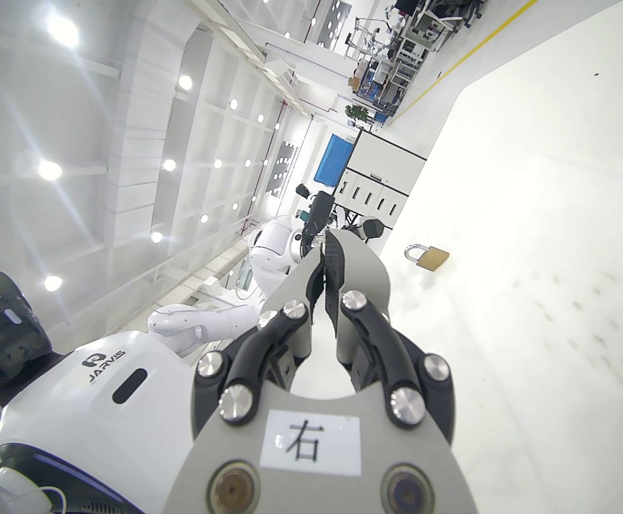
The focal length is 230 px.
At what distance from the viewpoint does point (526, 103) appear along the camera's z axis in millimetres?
299

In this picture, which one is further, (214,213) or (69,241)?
(214,213)

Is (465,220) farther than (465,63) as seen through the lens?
No

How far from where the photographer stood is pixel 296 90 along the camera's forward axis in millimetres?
6007

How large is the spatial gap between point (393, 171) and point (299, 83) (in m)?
5.309

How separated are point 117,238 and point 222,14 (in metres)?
3.598

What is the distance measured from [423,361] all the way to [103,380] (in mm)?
516

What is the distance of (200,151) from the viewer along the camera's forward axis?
4295 millimetres

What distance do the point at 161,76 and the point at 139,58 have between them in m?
0.355

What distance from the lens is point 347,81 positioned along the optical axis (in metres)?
4.955

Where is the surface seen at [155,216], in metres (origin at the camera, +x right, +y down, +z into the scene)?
(-2.895, -0.550, 4.051)

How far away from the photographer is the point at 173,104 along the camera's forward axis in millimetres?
3396

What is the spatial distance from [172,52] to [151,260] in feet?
11.188

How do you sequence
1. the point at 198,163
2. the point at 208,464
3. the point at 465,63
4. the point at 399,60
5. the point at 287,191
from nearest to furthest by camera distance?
1. the point at 208,464
2. the point at 465,63
3. the point at 198,163
4. the point at 399,60
5. the point at 287,191

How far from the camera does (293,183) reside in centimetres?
631.4

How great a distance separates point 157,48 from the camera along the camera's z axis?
2.669 metres

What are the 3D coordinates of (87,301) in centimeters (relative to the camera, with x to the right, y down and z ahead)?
(-358.9, 85.3, 333.7)

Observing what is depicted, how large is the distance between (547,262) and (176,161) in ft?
15.536

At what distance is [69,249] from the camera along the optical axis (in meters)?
2.861

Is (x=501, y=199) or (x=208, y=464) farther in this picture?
(x=501, y=199)

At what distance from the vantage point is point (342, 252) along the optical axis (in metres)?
0.106

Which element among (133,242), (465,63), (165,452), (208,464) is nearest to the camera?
(208,464)

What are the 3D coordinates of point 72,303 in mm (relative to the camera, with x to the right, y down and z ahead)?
(-3626, 845, 3115)
